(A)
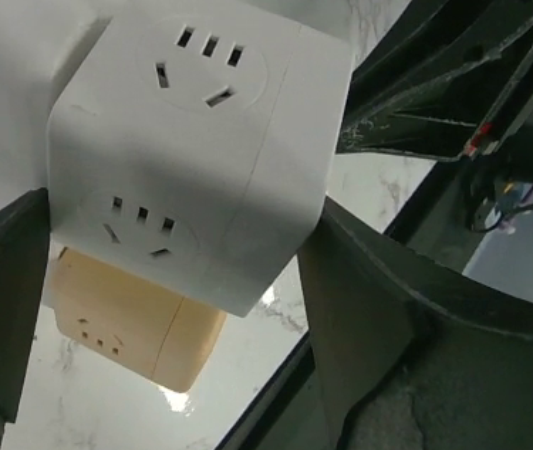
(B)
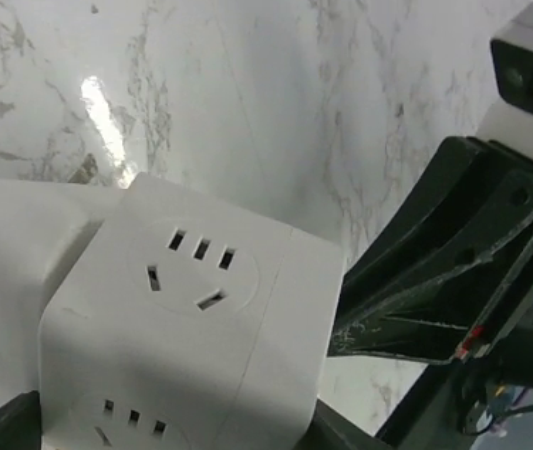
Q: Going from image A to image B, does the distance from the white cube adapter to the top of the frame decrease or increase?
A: increase
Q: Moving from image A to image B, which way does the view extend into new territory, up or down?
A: up
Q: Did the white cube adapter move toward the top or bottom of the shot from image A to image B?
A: bottom
